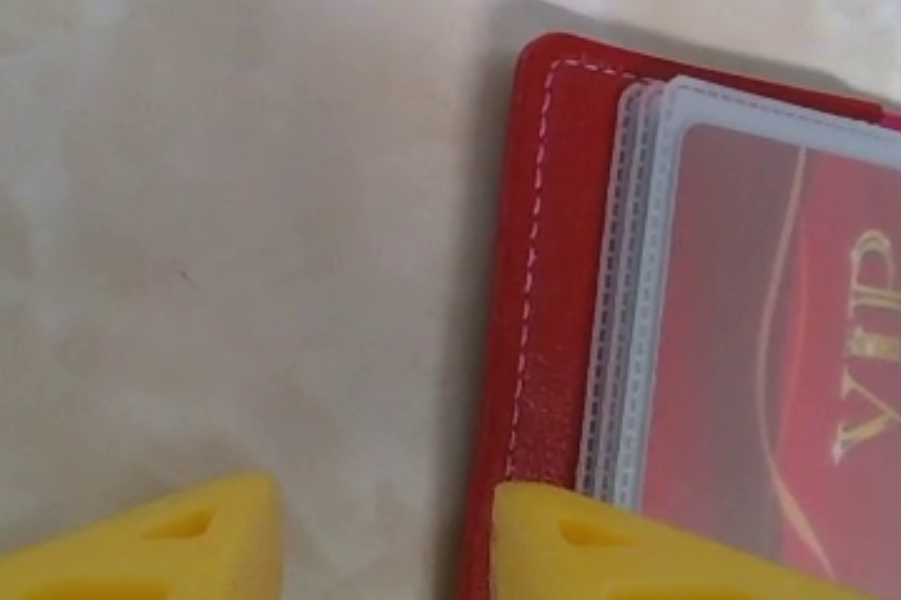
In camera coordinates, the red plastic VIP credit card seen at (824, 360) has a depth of one hundred twenty-two millimetres.
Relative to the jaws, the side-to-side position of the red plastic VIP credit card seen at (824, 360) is fifty-four millimetres right.
